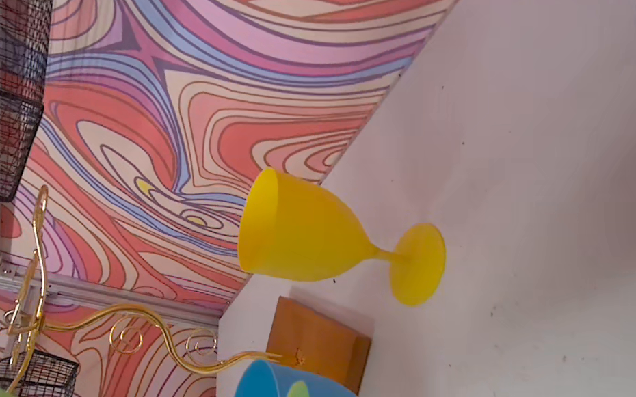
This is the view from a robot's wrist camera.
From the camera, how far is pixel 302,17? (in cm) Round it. 56 cm
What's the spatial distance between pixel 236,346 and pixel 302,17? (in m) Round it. 0.54 m
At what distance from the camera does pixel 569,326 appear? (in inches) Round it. 12 in
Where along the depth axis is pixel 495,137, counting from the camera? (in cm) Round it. 41 cm
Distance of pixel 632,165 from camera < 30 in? yep
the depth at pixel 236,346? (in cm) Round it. 82 cm
